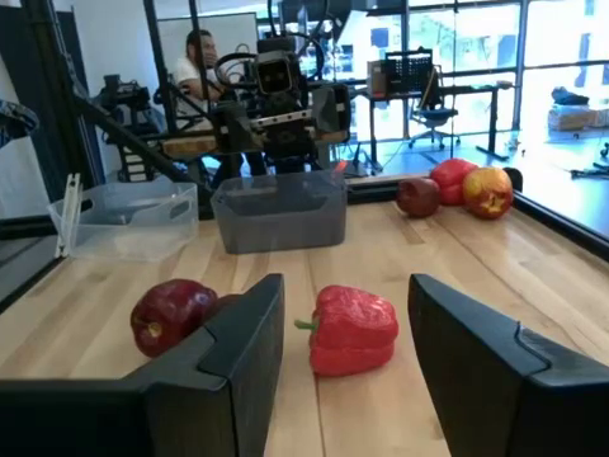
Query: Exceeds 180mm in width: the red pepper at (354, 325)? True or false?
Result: false
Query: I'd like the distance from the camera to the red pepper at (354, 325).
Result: around 33.1cm
